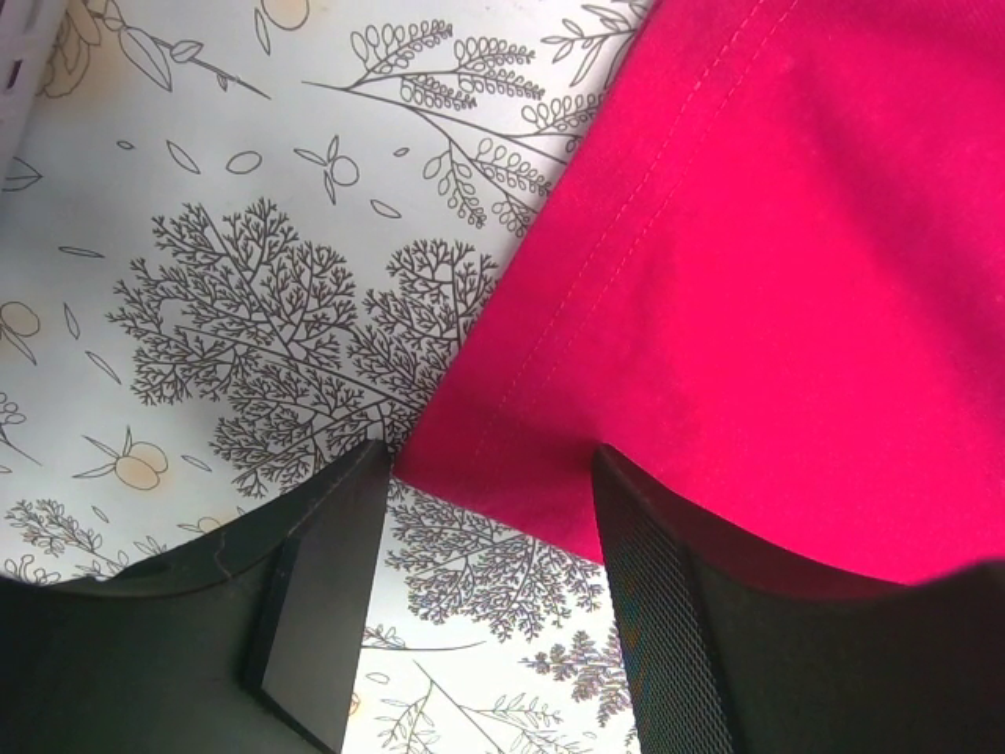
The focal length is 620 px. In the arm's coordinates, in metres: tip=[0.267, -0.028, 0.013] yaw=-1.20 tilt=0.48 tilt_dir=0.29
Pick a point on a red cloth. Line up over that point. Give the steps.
Red cloth: at (751, 294)
Going straight down, the gripper lands at: (484, 454)
Gap right in the image ≈ 0.059 m
Gap up in the image ≈ 0.040 m
Image right, in the arm's axes = (cos(yaw), sin(yaw)) = (cos(-1.20), sin(-1.20)) = (0.362, -0.932)
Image up, in the arm's axes = (-sin(yaw), cos(yaw)) = (0.932, 0.362)
Move = gap right × image right + gap up × image up = 0.059 × (0.362, -0.932) + 0.040 × (0.932, 0.362) = (0.059, -0.041) m
Target = tip + move = (0.267, -0.028) + (0.059, -0.041) = (0.326, -0.069) m
Distance to move = √(0.059² + (-0.041)²) = 0.072 m
Already lined up (within 0.02 m)? 0.072 ≥ 0.02, so no
